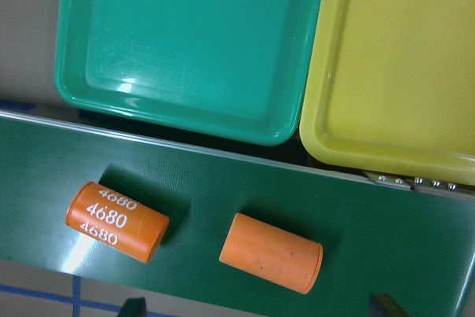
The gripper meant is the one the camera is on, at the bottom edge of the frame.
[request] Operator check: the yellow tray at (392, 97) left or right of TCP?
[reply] right
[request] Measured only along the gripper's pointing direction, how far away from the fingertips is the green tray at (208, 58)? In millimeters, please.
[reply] 231 millimeters
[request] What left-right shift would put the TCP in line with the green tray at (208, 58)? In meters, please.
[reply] 0.033 meters left
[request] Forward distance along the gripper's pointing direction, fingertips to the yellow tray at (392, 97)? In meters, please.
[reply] 0.215 meters
